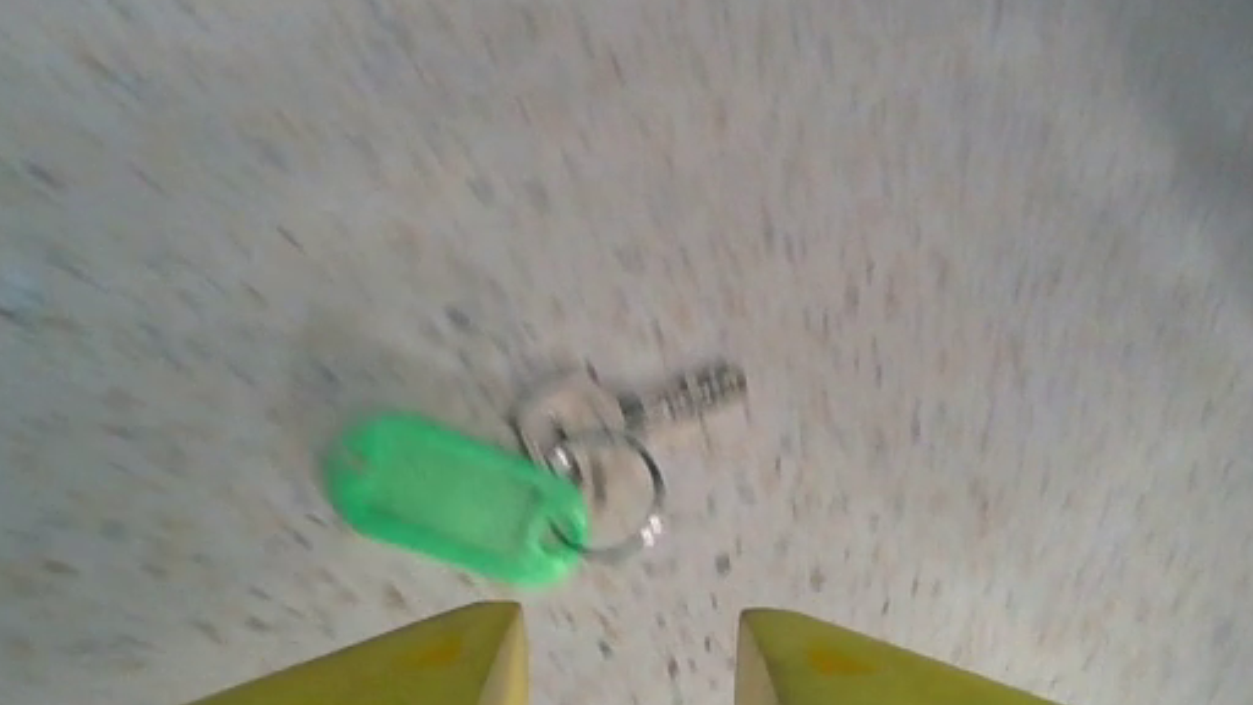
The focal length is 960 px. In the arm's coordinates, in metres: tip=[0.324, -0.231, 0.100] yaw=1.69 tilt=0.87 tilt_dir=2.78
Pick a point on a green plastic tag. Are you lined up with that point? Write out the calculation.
Green plastic tag: pixel (456, 500)
Where the gripper would land if it went straight down: (400, 619)
Error right in the picture ~ 0.008 m
Error up in the picture ~ 0.021 m
Picture right, in the arm's axes = (cos(yaw), sin(yaw)) = (cos(1.69), sin(1.69)) = (-0.119, 0.993)
Picture up, in the arm's axes = (-sin(yaw), cos(yaw)) = (-0.993, -0.119)
Move = error right * picture right + error up * picture up = 0.008 * (-0.119, 0.993) + 0.021 * (-0.993, -0.119) = (-0.022, 0.005) m
Target = tip + move = (0.324, -0.231) + (-0.022, 0.005) = (0.302, -0.226) m
Distance to move = sqrt((-0.022)**2 + 0.005**2) = 0.023 m
Lined up (within 0.02 m)? 0.023 >= 0.02, so no
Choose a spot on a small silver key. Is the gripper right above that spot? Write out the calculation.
Small silver key: pixel (666, 397)
Where the gripper would land if it went straight down: (400, 619)
Error right in the picture ~ 0.052 m
Error up in the picture ~ 0.044 m
Picture right, in the arm's axes = (cos(yaw), sin(yaw)) = (cos(1.69), sin(1.69)) = (-0.119, 0.993)
Picture up, in the arm's axes = (-sin(yaw), cos(yaw)) = (-0.993, -0.119)
Move = error right * picture right + error up * picture up = 0.052 * (-0.119, 0.993) + 0.044 * (-0.993, -0.119) = (-0.050, 0.046) m
Target = tip + move = (0.324, -0.231) + (-0.050, 0.046) = (0.274, -0.185) m
Distance to move = sqrt((-0.050)**2 + 0.046**2) = 0.068 m
Lined up (within 0.02 m)? 0.068 >= 0.02, so no
